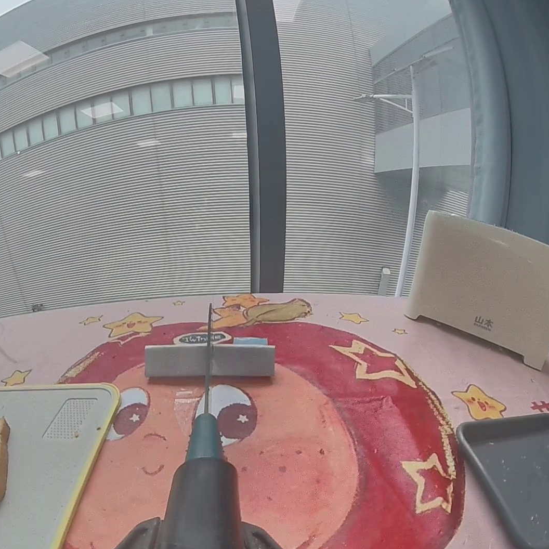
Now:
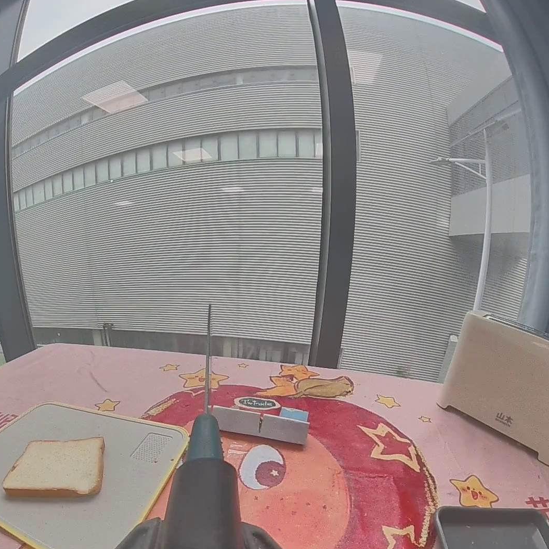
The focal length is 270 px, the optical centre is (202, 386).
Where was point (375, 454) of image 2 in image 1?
[360, 375]
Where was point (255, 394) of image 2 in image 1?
[198, 329]
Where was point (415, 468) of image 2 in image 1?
[411, 384]
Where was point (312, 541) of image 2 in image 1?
[319, 505]
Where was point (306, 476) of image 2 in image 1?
[286, 416]
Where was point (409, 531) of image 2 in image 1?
[434, 461]
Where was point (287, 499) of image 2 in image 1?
[269, 452]
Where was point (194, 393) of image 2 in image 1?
[122, 341]
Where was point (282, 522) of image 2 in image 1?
[270, 486]
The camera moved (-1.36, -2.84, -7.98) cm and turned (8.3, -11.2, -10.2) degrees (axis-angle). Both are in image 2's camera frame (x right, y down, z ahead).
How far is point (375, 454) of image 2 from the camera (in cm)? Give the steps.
Match in image 1: (360, 375)
Lens distortion: too large to triangulate
Depth by eye ≈ 27.2 cm
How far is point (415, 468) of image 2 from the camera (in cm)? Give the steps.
Match in image 1: (411, 384)
Lens distortion: too large to triangulate
Depth by eye ≈ 24.5 cm
